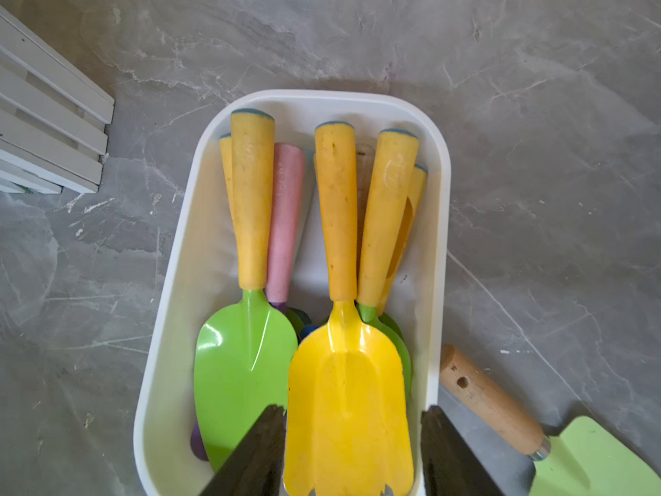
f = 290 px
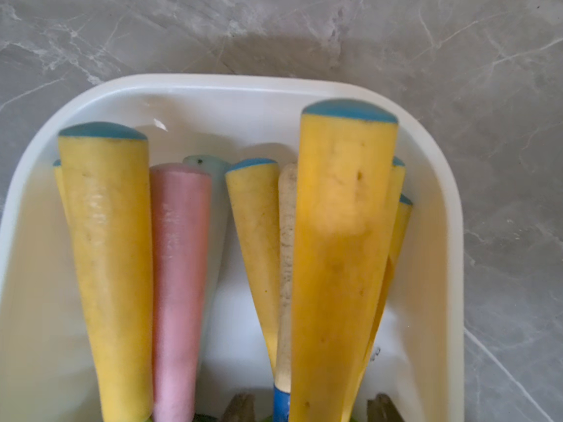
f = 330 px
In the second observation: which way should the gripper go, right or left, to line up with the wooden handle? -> left
